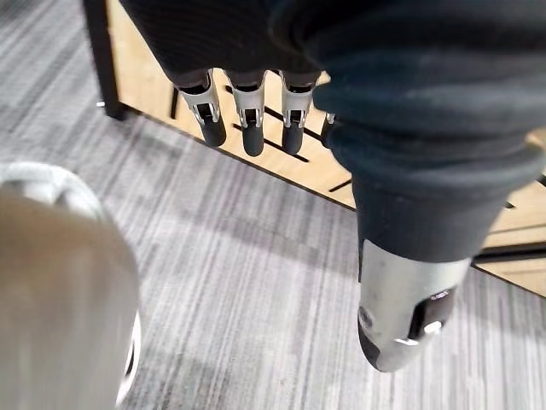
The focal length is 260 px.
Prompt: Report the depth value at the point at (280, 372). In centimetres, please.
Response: Relative to the camera, the point at (280, 372) sits at a depth of 61.6 cm.

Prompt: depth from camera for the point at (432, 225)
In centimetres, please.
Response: The distance between the lens and the point at (432, 225) is 6.1 cm.

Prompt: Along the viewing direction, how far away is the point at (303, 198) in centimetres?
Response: The z-distance from the camera to the point at (303, 198) is 76.2 cm.

